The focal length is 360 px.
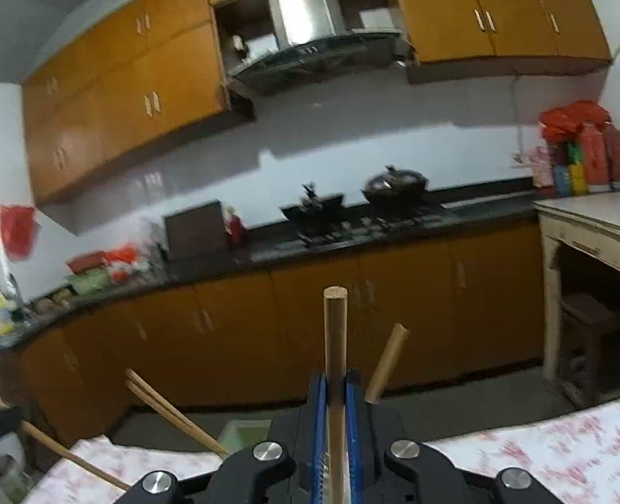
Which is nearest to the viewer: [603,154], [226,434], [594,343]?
[226,434]

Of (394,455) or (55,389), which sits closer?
(394,455)

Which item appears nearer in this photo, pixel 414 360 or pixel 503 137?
pixel 414 360

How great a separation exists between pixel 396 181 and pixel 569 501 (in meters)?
1.42

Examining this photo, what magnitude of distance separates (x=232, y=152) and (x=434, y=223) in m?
1.24

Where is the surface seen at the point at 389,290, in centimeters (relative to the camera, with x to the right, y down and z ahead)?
(32.6, 15.7, 144.9)

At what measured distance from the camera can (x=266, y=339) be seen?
1596mm

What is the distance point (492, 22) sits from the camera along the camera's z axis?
1290 millimetres

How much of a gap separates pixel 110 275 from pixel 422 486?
2.48m

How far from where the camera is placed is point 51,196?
6.519ft

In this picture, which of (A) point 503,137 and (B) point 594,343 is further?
(A) point 503,137

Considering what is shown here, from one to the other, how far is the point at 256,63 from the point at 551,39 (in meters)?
1.43

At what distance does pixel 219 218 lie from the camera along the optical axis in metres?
2.09

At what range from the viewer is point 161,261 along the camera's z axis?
2.17 metres

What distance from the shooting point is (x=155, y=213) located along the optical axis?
7.246ft

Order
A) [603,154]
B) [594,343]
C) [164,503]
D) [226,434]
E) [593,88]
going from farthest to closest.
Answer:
[593,88], [603,154], [594,343], [226,434], [164,503]

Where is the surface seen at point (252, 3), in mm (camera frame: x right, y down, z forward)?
(-335, -1354, 1589)

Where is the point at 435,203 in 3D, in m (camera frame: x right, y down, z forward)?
(0.680, -0.272, 1.868)

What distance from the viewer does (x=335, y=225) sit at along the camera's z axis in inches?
66.58

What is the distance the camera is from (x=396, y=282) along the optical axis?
56.52 inches

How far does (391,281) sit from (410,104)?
1.02m

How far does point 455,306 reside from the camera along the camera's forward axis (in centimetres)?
141.0

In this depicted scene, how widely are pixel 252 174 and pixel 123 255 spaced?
1031 millimetres
